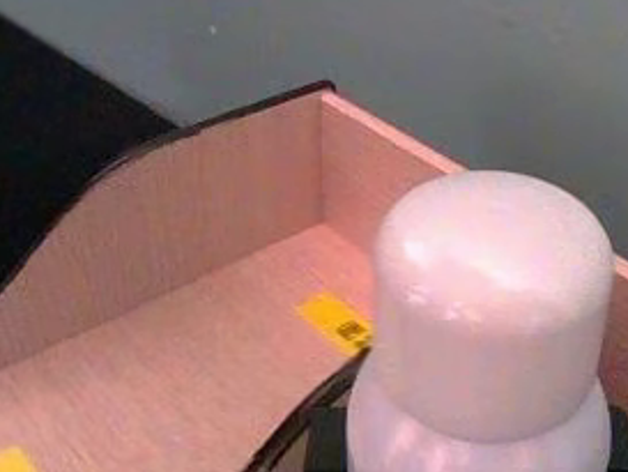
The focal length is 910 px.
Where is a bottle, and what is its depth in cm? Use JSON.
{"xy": [475, 420], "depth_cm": 12.3}
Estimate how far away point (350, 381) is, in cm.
20.5
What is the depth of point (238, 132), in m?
0.295
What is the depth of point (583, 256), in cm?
12.1
